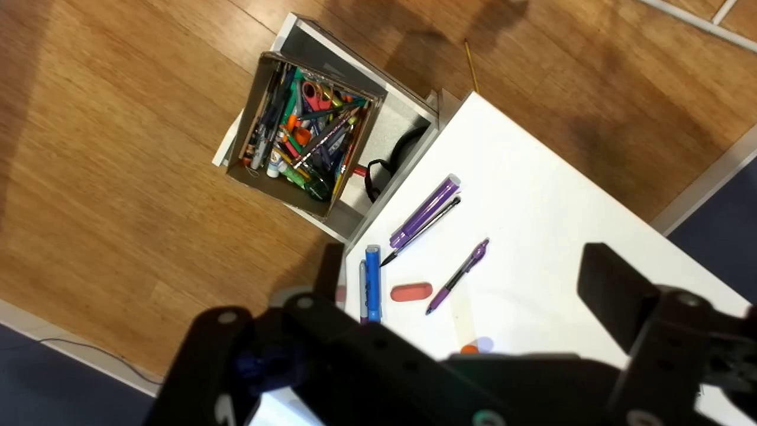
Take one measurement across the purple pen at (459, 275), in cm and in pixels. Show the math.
Physical size ≈ 14.1 cm
Edge pixels: (427, 315), (489, 239)
Size in pixels = √((489 − 427)² + (315 − 239)²) = 98 px
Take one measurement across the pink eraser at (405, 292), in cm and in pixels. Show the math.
Physical size ≈ 6.0 cm
Edge pixels: (389, 295), (432, 289)
Size in pixels = √((432 − 389)² + (295 − 289)²) = 43 px
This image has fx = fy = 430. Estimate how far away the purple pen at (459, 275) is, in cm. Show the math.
Distance from the camera = focal length × physical size / size in pixels = 430 × 14.1 / 98 = 61.9 cm
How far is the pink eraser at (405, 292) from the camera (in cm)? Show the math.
Distance from the camera = focal length × physical size / size in pixels = 430 × 6.0 / 43 = 60.0 cm
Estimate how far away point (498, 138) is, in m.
0.511
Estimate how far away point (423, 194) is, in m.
0.550
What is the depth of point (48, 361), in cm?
167.9
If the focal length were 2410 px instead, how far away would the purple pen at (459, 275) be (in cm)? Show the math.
Distance from the camera = focal length × physical size / size in pixels = 2410 × 14.1 / 98 = 346.7 cm
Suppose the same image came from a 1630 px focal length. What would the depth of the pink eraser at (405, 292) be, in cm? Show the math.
Distance from the camera = focal length × physical size / size in pixels = 1630 × 6.0 / 43 = 227.4 cm
